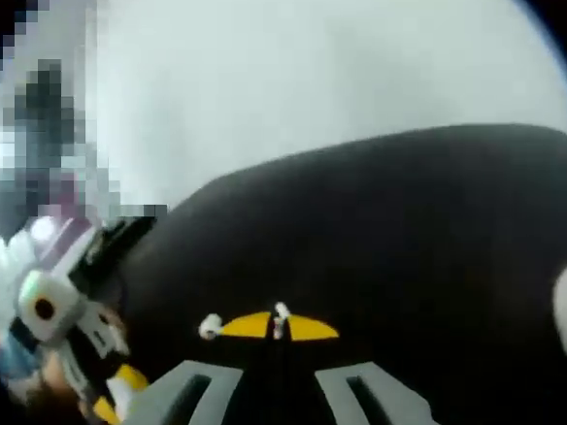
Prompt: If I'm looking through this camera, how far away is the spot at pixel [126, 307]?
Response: Roughly 226 mm

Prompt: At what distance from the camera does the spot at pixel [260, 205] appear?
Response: Roughly 327 mm

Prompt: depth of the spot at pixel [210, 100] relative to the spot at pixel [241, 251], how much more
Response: Roughly 313 mm

